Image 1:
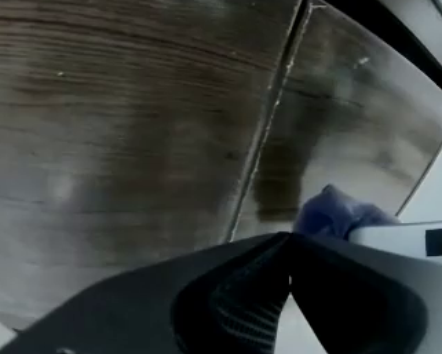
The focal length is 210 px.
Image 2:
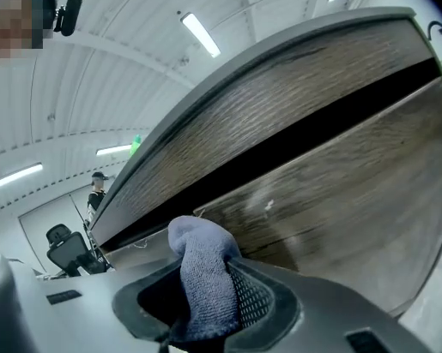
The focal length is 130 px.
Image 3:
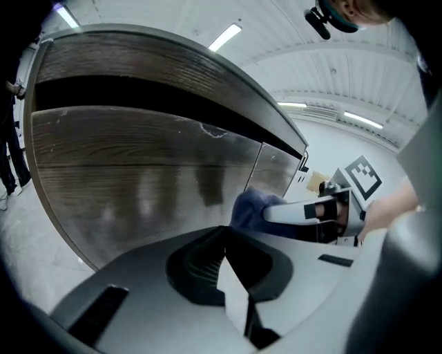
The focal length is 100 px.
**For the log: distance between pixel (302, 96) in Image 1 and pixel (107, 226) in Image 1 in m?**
0.195 m

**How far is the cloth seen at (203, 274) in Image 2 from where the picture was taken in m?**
0.068 m

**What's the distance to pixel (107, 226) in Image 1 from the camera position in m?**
0.181 m

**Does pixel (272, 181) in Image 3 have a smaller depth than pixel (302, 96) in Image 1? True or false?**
false

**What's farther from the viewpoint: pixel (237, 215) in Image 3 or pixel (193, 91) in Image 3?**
pixel (237, 215) in Image 3

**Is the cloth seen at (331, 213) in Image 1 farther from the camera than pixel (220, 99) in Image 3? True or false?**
true

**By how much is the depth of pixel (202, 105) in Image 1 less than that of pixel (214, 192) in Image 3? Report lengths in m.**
0.063 m

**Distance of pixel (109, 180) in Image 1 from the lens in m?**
0.155 m

